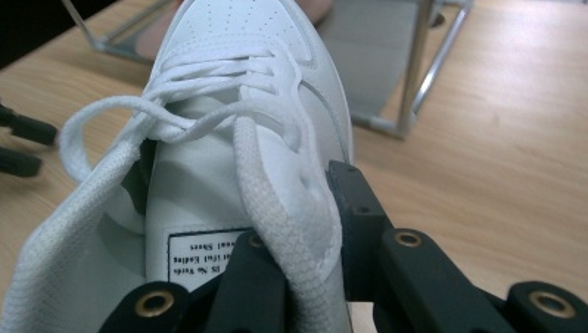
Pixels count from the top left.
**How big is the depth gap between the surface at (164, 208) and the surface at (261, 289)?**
4cm.

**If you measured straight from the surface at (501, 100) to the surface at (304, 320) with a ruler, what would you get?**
33cm.

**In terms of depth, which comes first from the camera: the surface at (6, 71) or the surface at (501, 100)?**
The surface at (501, 100).

